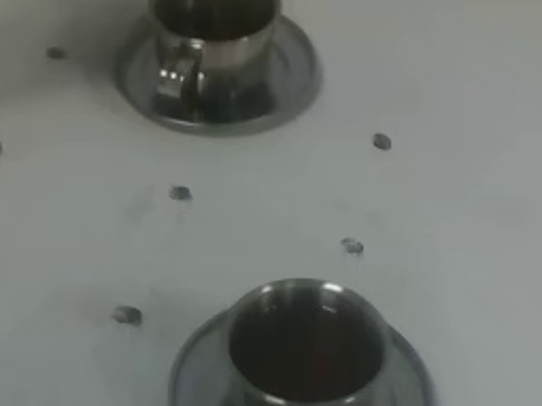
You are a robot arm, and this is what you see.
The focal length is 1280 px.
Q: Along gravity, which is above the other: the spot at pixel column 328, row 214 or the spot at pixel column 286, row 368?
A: spot at pixel column 286, row 368
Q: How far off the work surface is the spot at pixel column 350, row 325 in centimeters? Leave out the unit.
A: 3.3
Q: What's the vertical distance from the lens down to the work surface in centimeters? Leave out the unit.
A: 35.7
